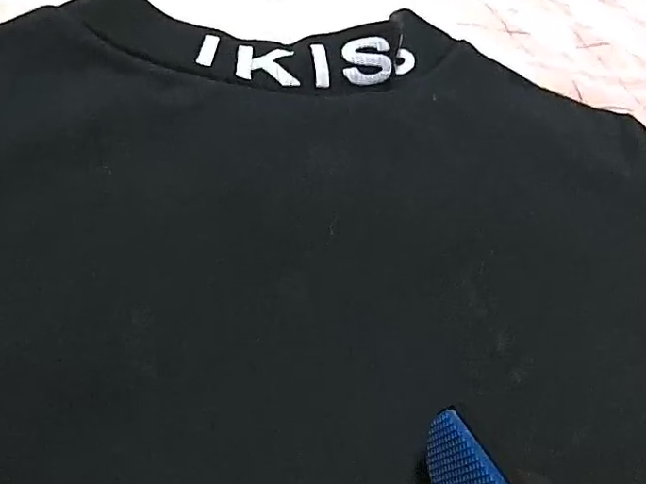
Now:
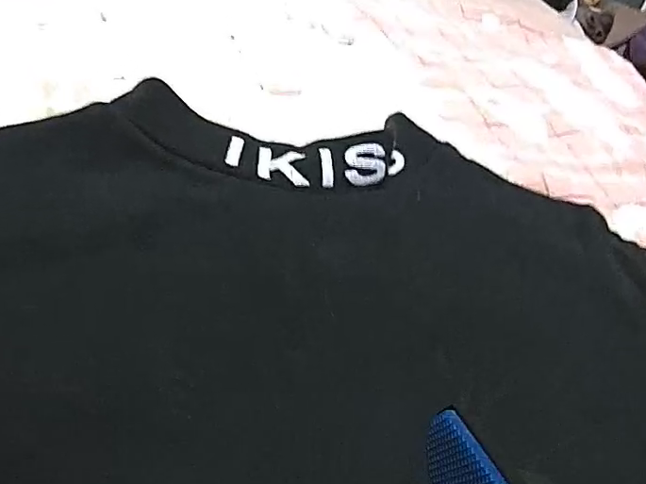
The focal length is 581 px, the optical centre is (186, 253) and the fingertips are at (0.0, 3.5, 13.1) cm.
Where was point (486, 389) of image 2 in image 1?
[529, 326]
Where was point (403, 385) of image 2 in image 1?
[424, 323]
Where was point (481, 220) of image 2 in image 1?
[509, 127]
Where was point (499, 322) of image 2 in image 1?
[539, 242]
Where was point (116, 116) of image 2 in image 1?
[67, 20]
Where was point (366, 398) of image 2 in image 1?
[377, 341]
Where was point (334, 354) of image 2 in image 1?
[334, 285]
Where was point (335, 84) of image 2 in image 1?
out of view
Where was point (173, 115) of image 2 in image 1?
[134, 15]
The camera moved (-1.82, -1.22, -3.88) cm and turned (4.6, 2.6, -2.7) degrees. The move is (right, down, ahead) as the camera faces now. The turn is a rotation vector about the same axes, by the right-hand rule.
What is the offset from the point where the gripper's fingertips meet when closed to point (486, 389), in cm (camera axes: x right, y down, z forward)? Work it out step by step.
Match in image 1: (529, 326)
Lens distortion: too large to triangulate
Estimated depth ~ 18.1 cm
Right of the camera ~ 10.6 cm
Down from the camera ~ 4.8 cm
Offset = (right, down, depth) - fingertips = (10.6, 4.8, 18.1) - (0.0, 3.5, 13.1) = (10.6, 1.3, 5.0) cm
Between the fingers? no
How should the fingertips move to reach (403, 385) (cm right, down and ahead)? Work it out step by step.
Match in image 1: (424, 323)
Lens distortion: too large to triangulate
Estimated depth ~ 17.7 cm
Right of the camera ~ 7.1 cm
Down from the camera ~ 4.3 cm
Offset = (right, down, depth) - fingertips = (7.1, 4.3, 17.7) - (0.0, 3.5, 13.1) = (7.1, 0.8, 4.6) cm
Between the fingers? no
